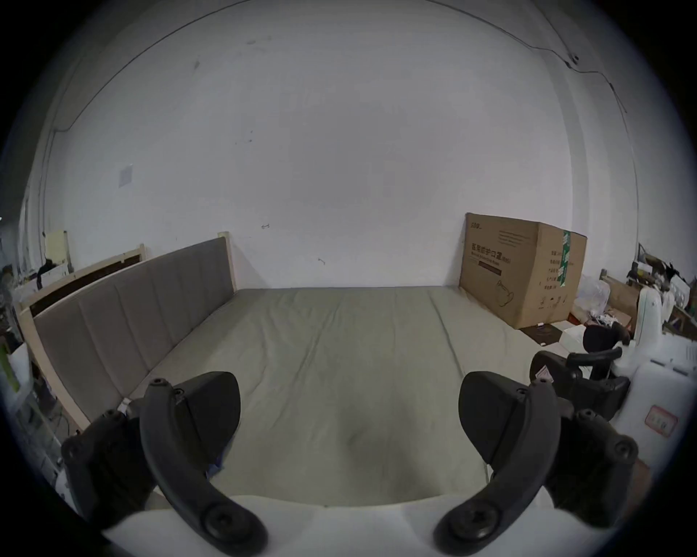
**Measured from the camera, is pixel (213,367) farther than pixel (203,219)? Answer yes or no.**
no

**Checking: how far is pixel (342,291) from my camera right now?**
The camera is 1178 mm from pixel (342,291).

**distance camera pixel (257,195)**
Its depth is about 1065 mm.

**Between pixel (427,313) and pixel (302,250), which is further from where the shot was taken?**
Pixel (302,250).

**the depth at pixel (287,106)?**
Its depth is about 900 mm.

